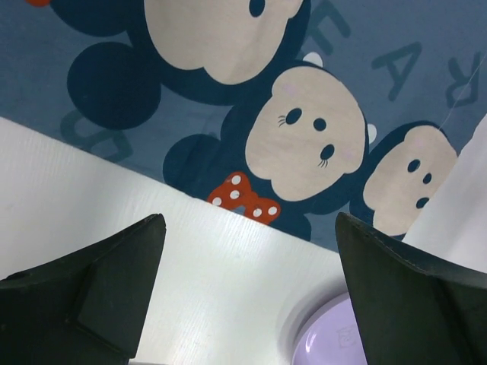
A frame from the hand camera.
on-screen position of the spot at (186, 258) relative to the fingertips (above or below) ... below
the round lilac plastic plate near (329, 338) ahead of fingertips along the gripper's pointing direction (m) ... 0.020
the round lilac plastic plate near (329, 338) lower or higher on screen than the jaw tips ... lower
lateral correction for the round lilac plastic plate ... right
